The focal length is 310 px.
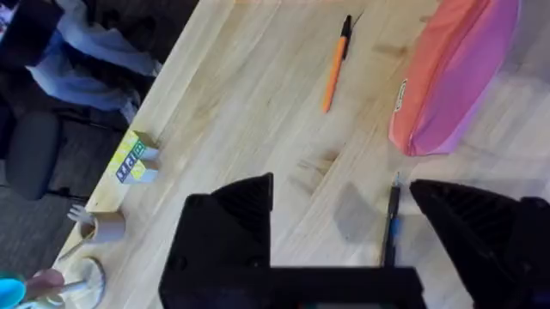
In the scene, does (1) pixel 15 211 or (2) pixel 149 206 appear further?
(1) pixel 15 211

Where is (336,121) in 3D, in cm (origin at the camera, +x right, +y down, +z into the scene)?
(9.1, -5.2, 44.5)

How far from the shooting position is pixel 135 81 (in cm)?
193.5

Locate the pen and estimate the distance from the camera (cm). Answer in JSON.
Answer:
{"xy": [391, 225], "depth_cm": 39.2}

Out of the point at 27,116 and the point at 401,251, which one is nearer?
the point at 401,251

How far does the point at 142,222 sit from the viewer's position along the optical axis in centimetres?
60.1

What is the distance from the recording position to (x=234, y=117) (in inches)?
20.78

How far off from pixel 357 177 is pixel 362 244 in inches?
3.46

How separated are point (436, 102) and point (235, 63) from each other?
0.34 meters

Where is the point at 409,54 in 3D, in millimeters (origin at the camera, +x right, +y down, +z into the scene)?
(179, -135, 409)

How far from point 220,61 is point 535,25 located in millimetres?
438

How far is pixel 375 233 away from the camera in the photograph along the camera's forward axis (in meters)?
0.40

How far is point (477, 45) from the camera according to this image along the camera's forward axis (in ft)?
1.03

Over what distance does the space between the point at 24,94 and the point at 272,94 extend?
204.4 cm

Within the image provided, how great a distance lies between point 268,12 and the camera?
20.45 inches

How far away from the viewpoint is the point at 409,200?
0.39m

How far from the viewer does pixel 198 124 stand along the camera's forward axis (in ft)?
1.84

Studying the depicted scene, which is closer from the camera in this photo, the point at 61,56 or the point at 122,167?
the point at 122,167
